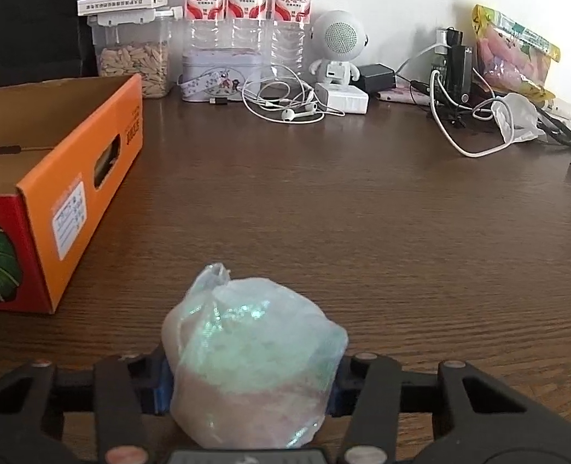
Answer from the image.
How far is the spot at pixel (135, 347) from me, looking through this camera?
The spot at pixel (135, 347) sits about 17.1 cm away.

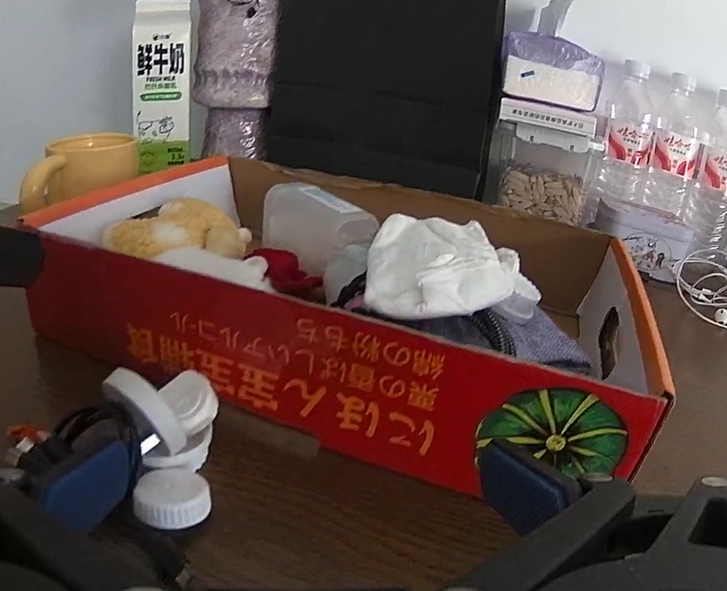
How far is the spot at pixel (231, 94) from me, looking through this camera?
The spot at pixel (231, 94) sits about 61.7 cm away.

